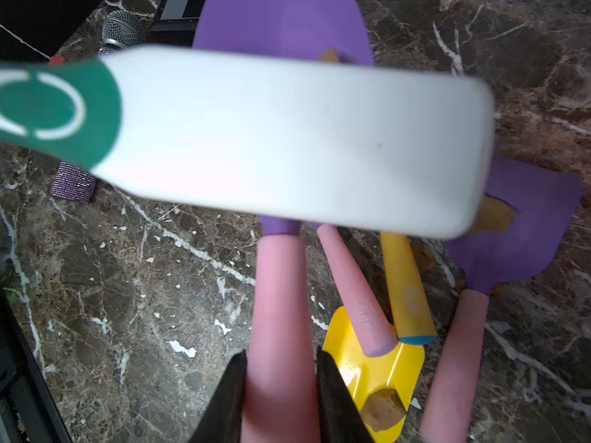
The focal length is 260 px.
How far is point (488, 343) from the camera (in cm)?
19.8
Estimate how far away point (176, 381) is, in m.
0.25
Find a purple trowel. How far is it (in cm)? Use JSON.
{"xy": [498, 257], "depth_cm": 20.1}
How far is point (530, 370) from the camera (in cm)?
18.8
